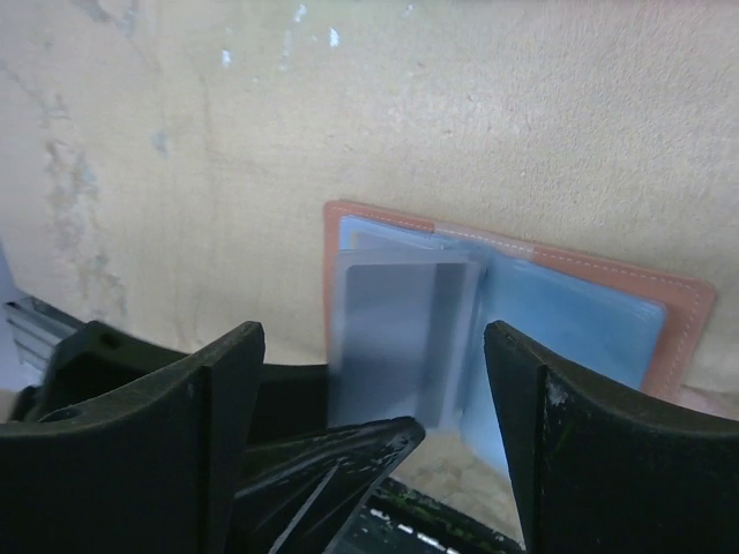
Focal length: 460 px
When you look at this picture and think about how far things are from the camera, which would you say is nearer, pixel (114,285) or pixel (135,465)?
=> When pixel (114,285) and pixel (135,465) are compared by distance to the camera, the closer is pixel (135,465).
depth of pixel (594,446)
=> The distance between the lens and pixel (594,446) is 7.7 cm.
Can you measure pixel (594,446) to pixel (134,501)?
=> Straight-line distance, pixel (594,446) to pixel (134,501): 7.6 cm.
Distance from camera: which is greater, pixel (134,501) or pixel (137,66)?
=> Between pixel (134,501) and pixel (137,66), the greater distance from the camera belongs to pixel (137,66).
